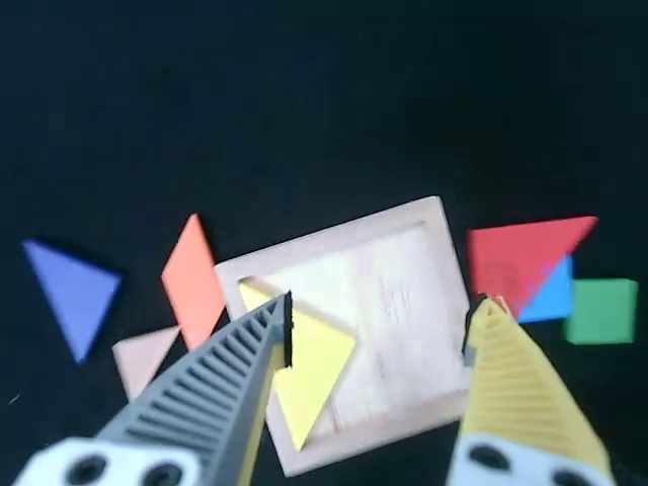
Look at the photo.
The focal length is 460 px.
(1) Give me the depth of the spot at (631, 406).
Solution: Roughly 0.255 m from the viewpoint.
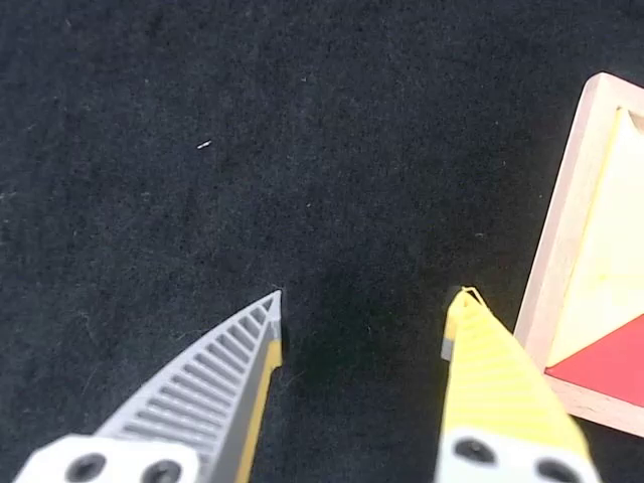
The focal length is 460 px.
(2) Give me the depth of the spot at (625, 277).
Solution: Roughly 0.166 m from the viewpoint.
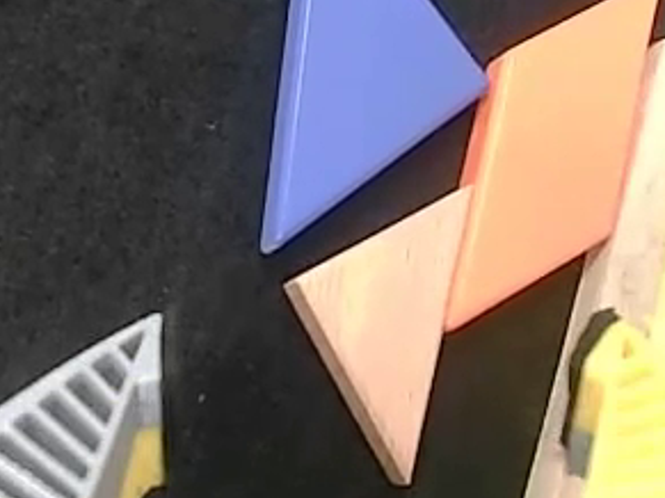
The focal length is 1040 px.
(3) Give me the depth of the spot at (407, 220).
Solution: Roughly 0.165 m from the viewpoint.
